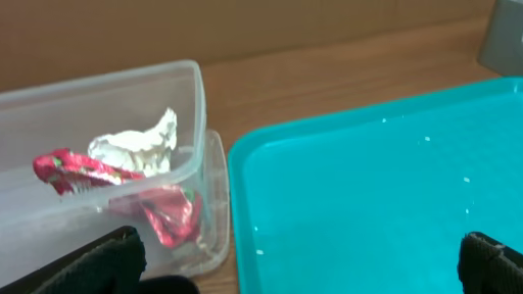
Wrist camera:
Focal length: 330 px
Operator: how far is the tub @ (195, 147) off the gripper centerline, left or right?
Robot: 2.9 inches to the left.
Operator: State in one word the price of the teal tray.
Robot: Unknown
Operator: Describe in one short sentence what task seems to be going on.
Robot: A gripper seems to be moving small wrapped items between a clear container and a teal tray.
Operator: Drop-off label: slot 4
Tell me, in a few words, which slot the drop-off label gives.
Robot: Slot 4
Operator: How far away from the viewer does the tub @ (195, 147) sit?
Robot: 9.1 inches.
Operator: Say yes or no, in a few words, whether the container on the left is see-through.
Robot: Yes, it is see-through.
